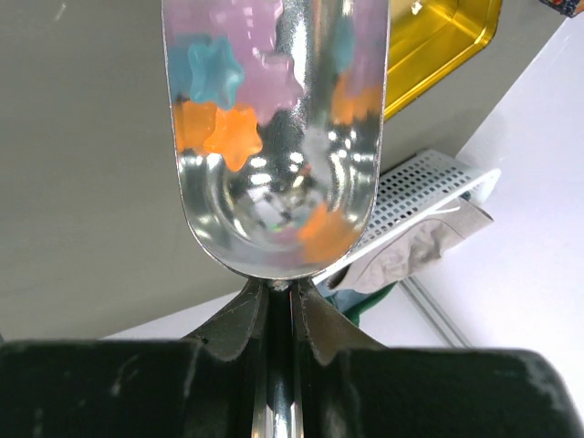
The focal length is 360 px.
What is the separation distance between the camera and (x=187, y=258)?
448 mm

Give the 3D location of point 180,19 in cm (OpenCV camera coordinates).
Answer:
(-3.0, -5.4, 9.4)

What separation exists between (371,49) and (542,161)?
1.934ft

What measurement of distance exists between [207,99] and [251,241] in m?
0.042

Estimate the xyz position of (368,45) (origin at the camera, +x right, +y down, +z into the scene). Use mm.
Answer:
(21, -49, 99)

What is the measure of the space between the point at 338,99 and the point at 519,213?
24.40 inches

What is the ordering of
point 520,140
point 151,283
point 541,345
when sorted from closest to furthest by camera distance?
point 151,283 → point 520,140 → point 541,345

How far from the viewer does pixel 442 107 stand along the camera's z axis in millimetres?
500

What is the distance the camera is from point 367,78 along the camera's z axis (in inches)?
4.01

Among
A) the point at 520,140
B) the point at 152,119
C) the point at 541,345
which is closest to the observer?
the point at 152,119

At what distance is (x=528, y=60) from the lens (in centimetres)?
53.0

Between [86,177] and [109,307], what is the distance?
0.719 ft

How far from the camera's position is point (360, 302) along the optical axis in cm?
65.0

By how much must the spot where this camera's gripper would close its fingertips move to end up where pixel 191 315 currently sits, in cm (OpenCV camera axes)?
(-15.9, 13.0, 42.5)

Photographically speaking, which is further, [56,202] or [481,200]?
[481,200]

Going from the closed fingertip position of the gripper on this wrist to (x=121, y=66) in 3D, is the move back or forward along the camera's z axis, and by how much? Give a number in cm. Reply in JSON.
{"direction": "forward", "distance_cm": 8.6}

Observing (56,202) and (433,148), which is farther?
(433,148)

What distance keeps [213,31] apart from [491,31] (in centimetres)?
33.6

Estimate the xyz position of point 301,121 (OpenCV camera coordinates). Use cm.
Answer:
(0.3, -2.8, 10.1)

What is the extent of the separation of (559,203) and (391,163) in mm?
271

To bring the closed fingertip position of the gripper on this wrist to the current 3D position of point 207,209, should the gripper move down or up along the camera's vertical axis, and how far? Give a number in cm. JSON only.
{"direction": "up", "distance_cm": 2.4}

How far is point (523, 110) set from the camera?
0.561 m

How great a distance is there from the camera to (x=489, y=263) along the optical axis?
0.657 meters

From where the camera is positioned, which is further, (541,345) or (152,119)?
(541,345)

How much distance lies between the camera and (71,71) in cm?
22.2

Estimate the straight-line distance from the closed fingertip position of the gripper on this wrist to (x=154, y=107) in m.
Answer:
0.191

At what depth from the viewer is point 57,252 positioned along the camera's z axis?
327 mm
